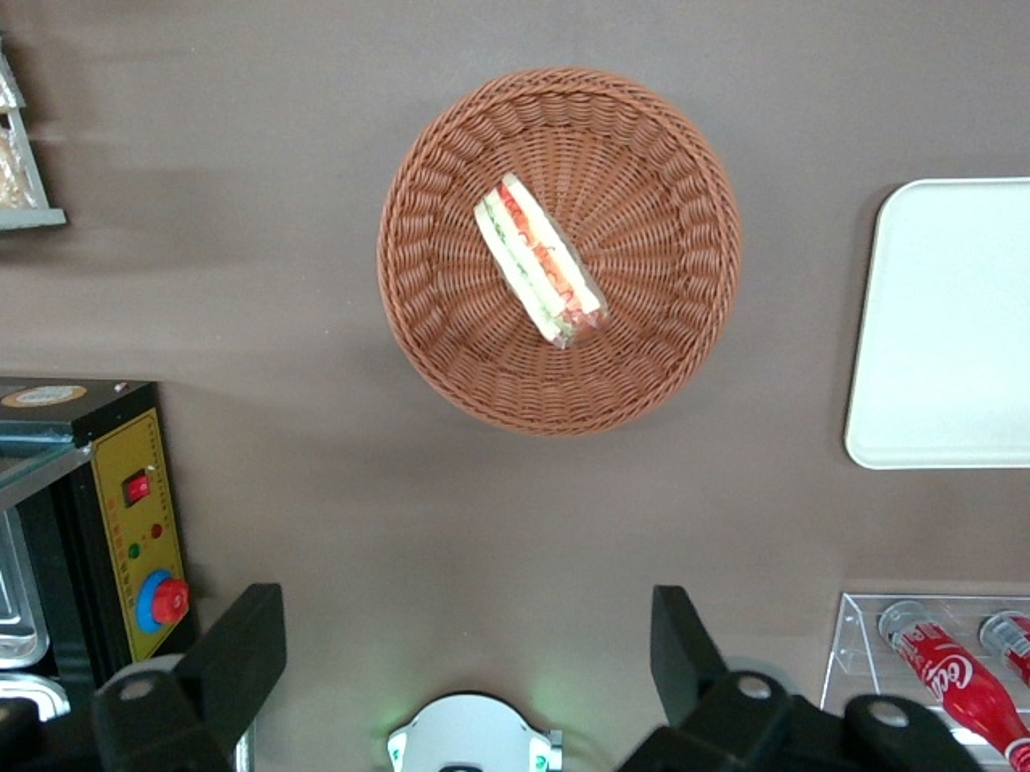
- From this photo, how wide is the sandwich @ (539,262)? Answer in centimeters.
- 5.4 centimeters
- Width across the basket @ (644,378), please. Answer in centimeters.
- 29.1 centimeters
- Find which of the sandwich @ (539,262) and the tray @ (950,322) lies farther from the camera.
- the tray
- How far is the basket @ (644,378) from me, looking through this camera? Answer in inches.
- 21.7 inches
